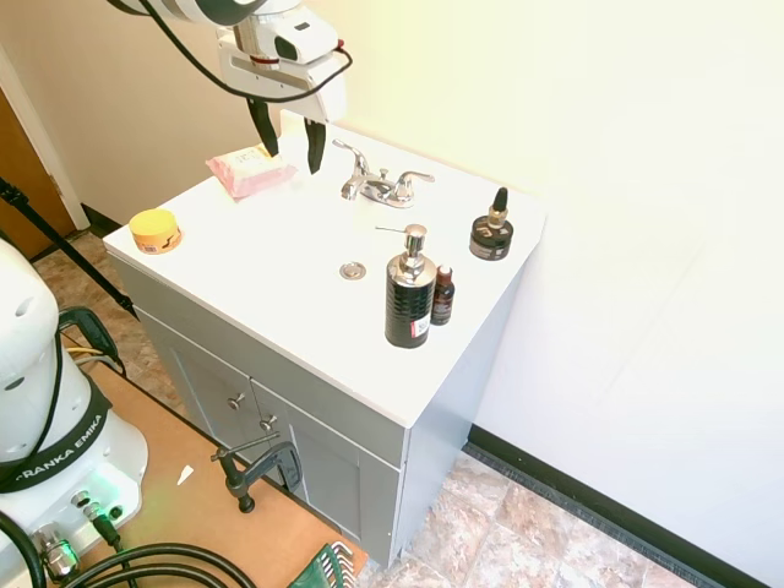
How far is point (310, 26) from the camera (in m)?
0.57
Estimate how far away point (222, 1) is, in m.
0.47
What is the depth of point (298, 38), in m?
0.55
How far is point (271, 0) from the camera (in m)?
0.54
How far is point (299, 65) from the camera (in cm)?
57.5
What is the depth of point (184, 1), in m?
0.47
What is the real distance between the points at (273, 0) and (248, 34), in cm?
5.1
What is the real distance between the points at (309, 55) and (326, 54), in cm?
3.2
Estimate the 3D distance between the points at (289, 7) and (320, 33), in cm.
4.5
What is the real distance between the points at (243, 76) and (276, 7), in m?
0.13
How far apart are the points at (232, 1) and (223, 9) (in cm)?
1.1
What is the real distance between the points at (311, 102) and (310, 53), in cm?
6.6
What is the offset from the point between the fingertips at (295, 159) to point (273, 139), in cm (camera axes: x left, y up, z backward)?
3.4, 3.2, 0.1
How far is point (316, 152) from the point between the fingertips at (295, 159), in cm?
6.2
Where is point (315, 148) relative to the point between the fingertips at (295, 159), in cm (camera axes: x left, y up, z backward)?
-3.9, 0.0, 5.5
